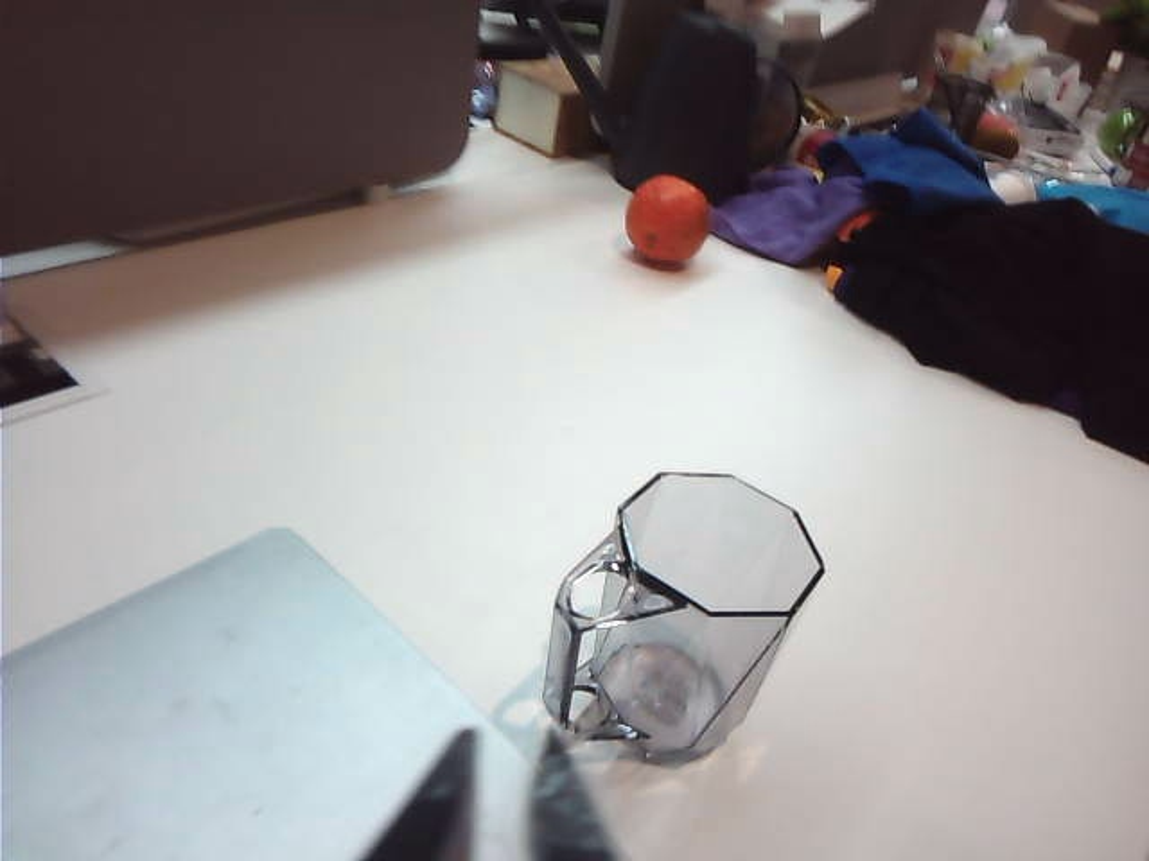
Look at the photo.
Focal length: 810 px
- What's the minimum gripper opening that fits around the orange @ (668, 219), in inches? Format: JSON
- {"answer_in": 3.0}
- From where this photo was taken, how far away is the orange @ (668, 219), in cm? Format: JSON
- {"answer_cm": 71.0}
